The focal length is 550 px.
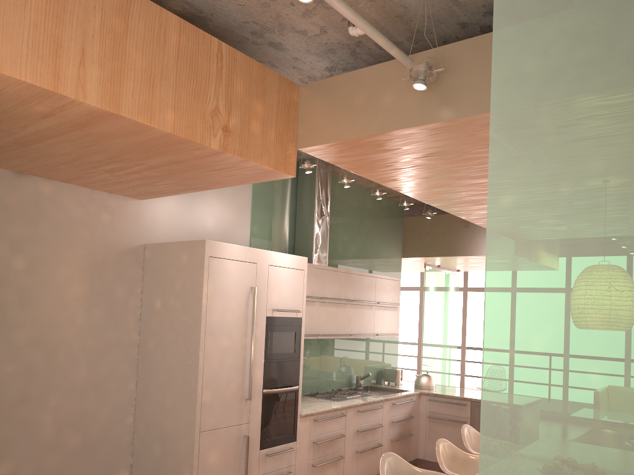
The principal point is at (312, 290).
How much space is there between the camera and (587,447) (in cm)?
135

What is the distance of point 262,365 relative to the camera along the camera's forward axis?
14.4ft

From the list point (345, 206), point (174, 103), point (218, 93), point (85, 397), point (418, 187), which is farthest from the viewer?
point (345, 206)

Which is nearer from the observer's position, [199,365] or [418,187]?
[199,365]

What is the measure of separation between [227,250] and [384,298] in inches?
115

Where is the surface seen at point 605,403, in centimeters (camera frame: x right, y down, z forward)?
(71, 28, 133)

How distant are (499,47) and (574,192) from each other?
0.48 m

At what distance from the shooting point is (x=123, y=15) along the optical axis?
2412 mm

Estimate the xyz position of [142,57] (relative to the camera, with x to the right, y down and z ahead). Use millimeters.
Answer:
(-778, -1061, 2490)

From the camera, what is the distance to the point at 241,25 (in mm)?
3095

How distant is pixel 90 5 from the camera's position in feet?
7.50

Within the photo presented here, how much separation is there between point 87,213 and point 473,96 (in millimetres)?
2769

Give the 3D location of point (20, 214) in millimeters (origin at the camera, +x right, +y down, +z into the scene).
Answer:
(-1923, -498, 3597)

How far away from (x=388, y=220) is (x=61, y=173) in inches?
184

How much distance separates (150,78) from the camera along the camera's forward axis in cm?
253

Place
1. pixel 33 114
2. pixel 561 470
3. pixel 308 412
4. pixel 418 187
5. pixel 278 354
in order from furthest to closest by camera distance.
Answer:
pixel 308 412 → pixel 278 354 → pixel 418 187 → pixel 33 114 → pixel 561 470

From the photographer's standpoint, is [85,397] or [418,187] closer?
[85,397]

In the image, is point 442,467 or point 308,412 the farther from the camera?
point 308,412

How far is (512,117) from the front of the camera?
1.52 m

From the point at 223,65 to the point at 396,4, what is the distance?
0.95m

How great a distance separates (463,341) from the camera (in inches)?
458

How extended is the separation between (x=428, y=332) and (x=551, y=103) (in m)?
7.19

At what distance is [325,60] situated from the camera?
3486mm
